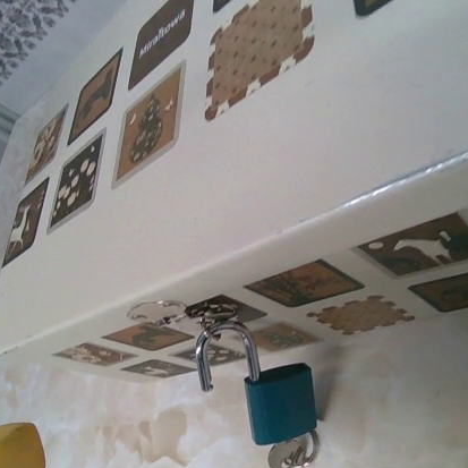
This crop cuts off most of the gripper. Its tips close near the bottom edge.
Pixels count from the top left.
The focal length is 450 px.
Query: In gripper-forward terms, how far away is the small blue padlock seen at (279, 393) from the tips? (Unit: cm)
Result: 5.4 cm
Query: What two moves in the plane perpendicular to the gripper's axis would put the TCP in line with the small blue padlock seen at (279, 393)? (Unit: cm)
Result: 0.6 cm to the right and 3.2 cm down
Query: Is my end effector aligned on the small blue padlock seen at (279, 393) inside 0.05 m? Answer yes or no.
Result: yes
